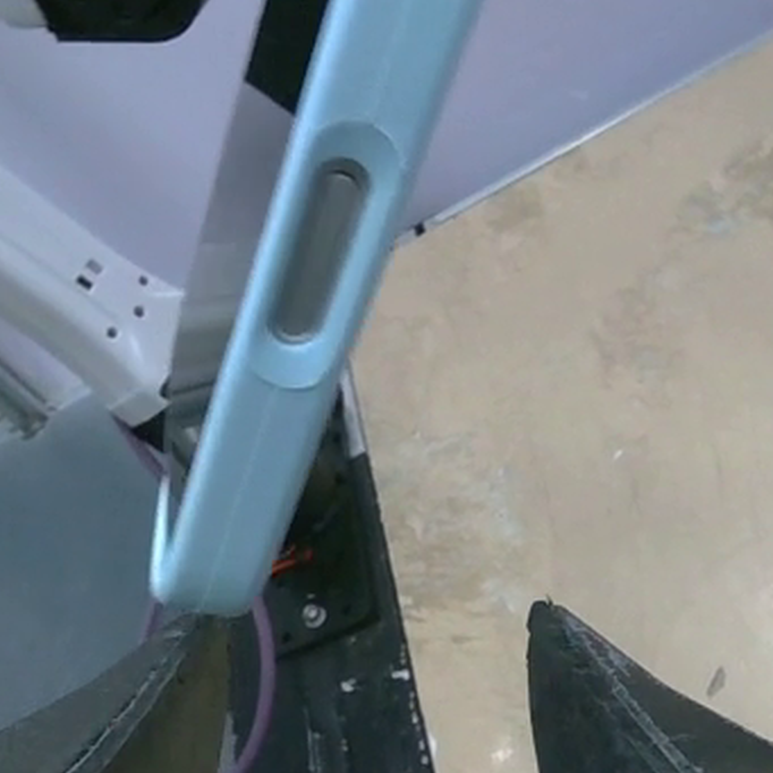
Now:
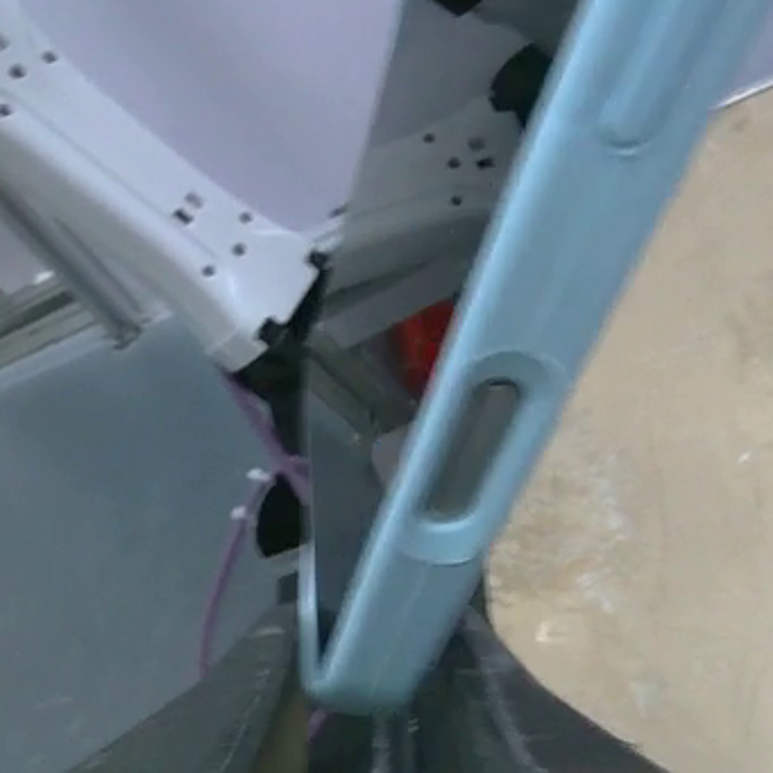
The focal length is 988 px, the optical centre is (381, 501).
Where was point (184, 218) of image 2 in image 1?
[85, 284]
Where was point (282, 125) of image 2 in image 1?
[162, 209]
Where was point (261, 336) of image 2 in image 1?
[164, 393]
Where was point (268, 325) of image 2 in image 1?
[170, 383]
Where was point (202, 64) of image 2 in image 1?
[79, 159]
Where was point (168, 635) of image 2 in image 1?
hidden
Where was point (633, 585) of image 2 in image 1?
[532, 584]
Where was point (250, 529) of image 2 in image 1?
hidden
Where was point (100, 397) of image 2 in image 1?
[12, 487]
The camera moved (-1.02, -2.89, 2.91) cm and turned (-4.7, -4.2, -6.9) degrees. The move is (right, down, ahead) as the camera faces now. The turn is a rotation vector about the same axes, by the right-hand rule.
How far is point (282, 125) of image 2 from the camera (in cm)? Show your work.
In image 1: (162, 209)
Lens distortion: small
Corrected for the turn = (162, 209) rotated by (4.7, 4.2, 6.9) degrees = (274, 102)
Parallax in y = 102 − 125 = -23 px
Pixels from centre = 102 − 501 = -399 px
Depth = (focal length × move down − pixels from centre × move ahead) / parallax = (988 × (-2.89) − (-399) × 2.91) / (-23) = (-2855.32 − (-1161.09)) / (-23) = -1694.23 / (-23) = 73.7 cm
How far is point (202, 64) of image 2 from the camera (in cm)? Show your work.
In image 1: (79, 159)
Lens distortion: small
Corrected for the turn = (79, 159) rotated by (4.7, 4.2, 6.9) degrees = (196, 42)
Parallax in y = 42 − 64 = -22 px
Pixels from centre = 42 − 501 = -459 px
Depth = (focal length × move down − pixels from centre × move ahead) / parallax = (988 × (-2.89) − (-459) × 2.91) / (-22) = (-2855.32 − (-1335.69)) / (-22) = -1519.63 / (-22) = 69.1 cm
